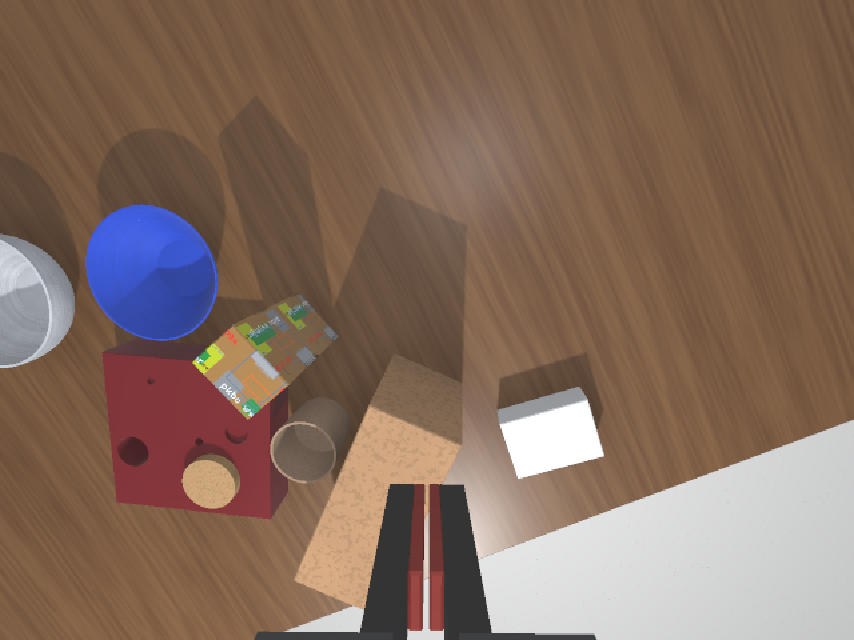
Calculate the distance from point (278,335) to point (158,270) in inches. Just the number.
6.1
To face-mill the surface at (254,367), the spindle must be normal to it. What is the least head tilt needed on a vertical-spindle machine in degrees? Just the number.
0
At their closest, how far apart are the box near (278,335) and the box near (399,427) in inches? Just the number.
1.9
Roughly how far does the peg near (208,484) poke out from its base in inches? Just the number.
0.4
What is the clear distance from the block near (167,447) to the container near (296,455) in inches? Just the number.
0.2
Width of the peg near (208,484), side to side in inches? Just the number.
1.7
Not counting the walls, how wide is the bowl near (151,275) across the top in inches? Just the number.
3.8
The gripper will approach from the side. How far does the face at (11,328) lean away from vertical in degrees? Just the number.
46
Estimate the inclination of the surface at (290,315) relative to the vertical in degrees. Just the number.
0
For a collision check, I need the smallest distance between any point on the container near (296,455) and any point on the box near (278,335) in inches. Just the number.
1.2
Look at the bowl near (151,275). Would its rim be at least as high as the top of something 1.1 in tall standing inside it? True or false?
true
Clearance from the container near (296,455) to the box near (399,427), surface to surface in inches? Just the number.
0.3
